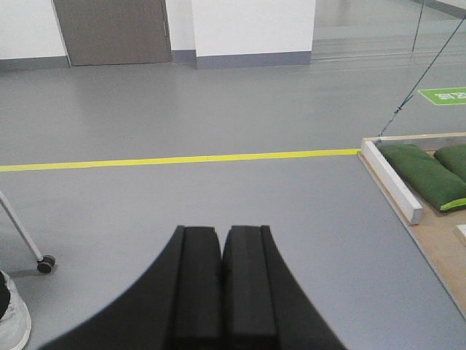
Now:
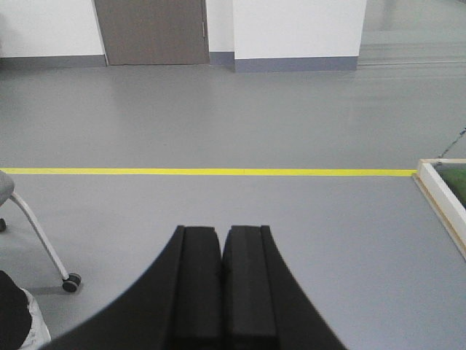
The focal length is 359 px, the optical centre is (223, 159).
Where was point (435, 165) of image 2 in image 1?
[375, 142]
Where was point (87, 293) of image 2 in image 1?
[61, 273]
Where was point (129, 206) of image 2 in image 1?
[98, 195]
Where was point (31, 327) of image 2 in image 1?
[10, 302]
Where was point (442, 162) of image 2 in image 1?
[381, 139]
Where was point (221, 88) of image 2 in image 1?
[185, 84]
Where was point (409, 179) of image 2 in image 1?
[355, 156]
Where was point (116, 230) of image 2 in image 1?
[87, 217]
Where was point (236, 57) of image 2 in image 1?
[197, 55]
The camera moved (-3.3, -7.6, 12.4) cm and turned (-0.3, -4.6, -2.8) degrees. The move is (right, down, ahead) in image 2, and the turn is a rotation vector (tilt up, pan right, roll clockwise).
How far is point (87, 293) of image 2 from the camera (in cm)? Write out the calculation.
Same point in image 1: (61, 273)
Lens distortion: small
Corrected for the turn = (61, 273) rotated by (0.3, 4.6, 2.8) degrees = (90, 260)
Disparity in y = 260 - 293 = -33 px
Pixels from centre = 260 - 159 = 101 px
Depth = (focal length × move down - pixels from centre × move ahead) / disparity = (359 × (-7.6) - 101 × 12.4) / (-33) = (-2728.4 - 1252.4) / (-33) = -3980.8 / (-33) = 120.6 cm
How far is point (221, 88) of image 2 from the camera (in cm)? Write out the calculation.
Same point in image 1: (185, 84)
Lens distortion: small
Corrected for the turn = (185, 84) rotated by (0.3, 4.6, 2.8) degrees = (218, 81)
Disparity in y = 81 - 88 = -7 px, too small to triangulate
Estimated depth ≈ 267.9 cm
